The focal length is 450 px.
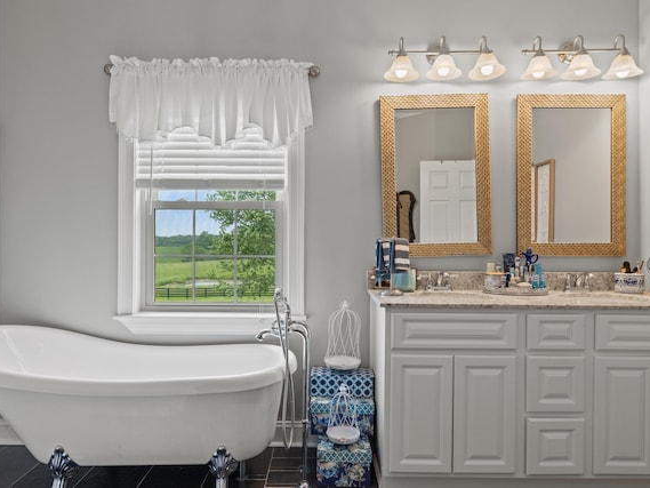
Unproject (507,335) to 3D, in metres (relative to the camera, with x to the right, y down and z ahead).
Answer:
(0.82, 0.41, 2.06)

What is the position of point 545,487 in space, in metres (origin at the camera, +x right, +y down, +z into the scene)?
(1.02, 1.13, 2.11)

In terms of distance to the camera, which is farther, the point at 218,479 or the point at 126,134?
the point at 126,134

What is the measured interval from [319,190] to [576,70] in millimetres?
1530

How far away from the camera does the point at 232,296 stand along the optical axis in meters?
2.79

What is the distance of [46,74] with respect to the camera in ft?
8.64

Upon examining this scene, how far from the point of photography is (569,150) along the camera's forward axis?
2600mm

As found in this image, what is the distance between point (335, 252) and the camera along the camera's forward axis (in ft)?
8.63

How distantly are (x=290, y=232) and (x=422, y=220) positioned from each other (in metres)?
0.76

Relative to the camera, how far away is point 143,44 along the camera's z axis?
2623mm

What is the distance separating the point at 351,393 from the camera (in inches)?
92.9

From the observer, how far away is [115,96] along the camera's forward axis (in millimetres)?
2568

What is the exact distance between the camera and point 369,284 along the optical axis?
2.58 metres

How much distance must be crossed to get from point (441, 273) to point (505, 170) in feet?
2.30

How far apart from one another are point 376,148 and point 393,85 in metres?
0.38

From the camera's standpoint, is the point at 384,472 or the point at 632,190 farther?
the point at 632,190

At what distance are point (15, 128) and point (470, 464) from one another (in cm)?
305

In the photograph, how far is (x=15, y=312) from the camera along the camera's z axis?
2649mm

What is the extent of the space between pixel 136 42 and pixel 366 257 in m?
1.83

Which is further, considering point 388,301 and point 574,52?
point 574,52

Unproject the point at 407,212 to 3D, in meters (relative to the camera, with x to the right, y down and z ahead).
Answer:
(0.47, -0.18, 2.59)
